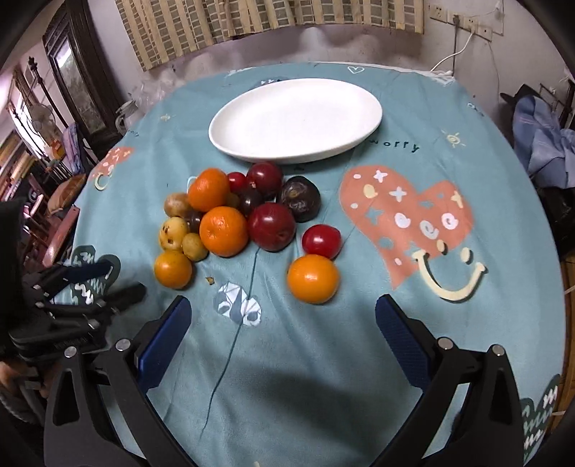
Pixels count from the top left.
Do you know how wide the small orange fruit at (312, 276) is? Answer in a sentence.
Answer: The width across the small orange fruit at (312, 276) works out to 1.5 in.
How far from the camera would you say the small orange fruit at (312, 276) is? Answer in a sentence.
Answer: Seen from the camera, the small orange fruit at (312, 276) lies at a depth of 6.1 in.
